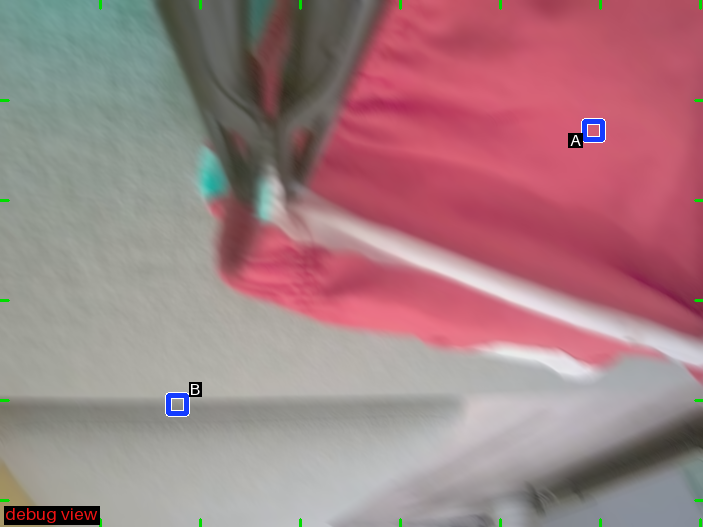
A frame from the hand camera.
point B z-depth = 18.3 inches
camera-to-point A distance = 5.6 inches
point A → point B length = 17.6 inches
